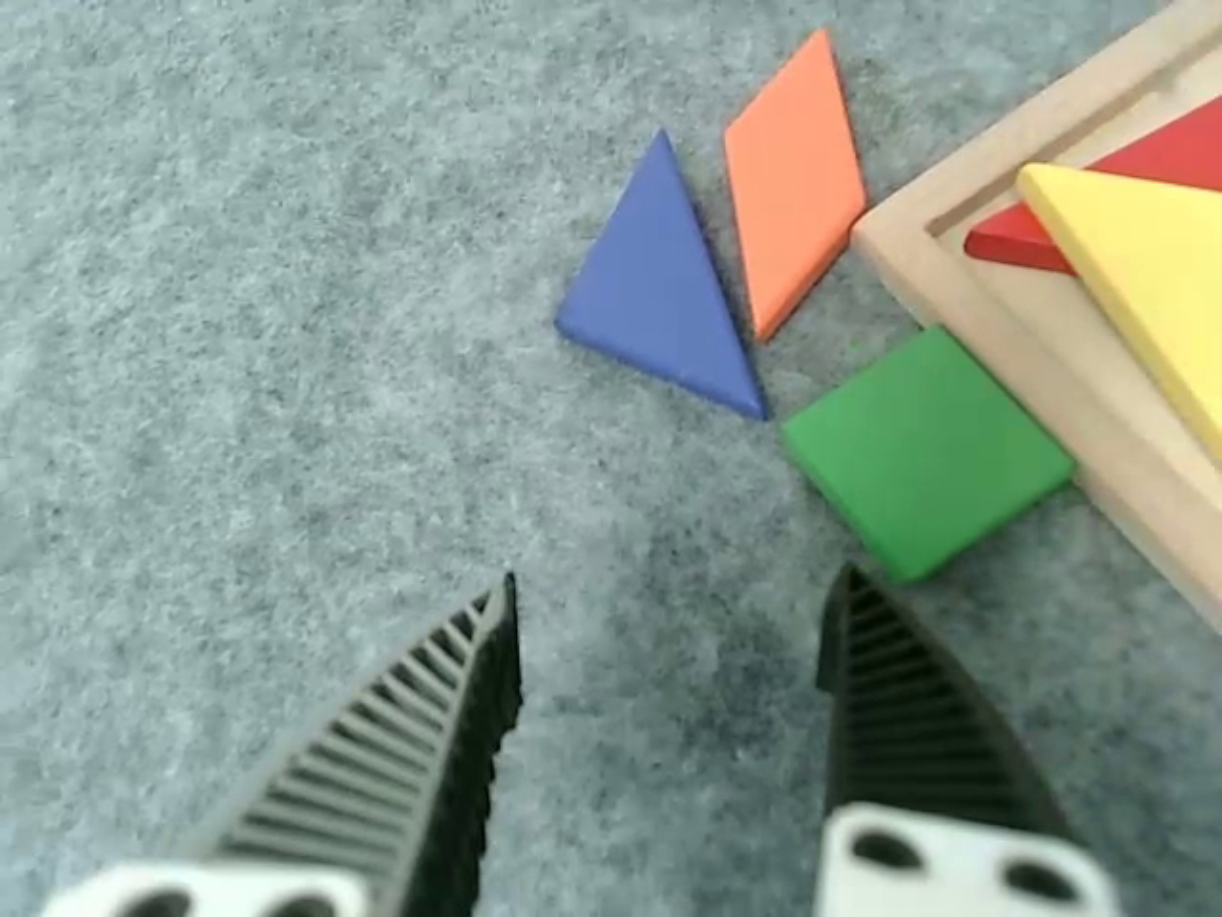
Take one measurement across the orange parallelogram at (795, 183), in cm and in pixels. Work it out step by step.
True span ~ 2.6 cm
Endpoints: (731, 193), (861, 174)
Span in pixels = sqrt((861 - 731)**2 + (193 - 174)**2) = 131 px
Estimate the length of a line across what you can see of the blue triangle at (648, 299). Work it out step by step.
True span ~ 3.4 cm
Endpoints: (560, 333), (719, 272)
Span in pixels = sqrt((719 - 560)**2 + (333 - 272)**2) = 170 px
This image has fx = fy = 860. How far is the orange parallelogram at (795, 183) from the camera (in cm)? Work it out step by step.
Distance = focal length * true span / span in pixels = 860 * 2.6 / 131 = 17.1 cm
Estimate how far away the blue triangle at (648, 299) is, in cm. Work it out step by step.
Distance = focal length * true span / span in pixels = 860 * 3.4 / 170 = 17.2 cm
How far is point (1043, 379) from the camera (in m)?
0.152
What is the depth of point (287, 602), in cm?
17.5
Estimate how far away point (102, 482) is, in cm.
19.1
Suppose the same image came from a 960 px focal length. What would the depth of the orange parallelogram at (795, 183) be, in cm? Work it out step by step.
Distance = focal length * true span / span in pixels = 960 * 2.6 / 131 = 19.1 cm
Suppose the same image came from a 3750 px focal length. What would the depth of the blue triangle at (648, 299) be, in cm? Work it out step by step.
Distance = focal length * true span / span in pixels = 3750 * 3.4 / 170 = 75.0 cm
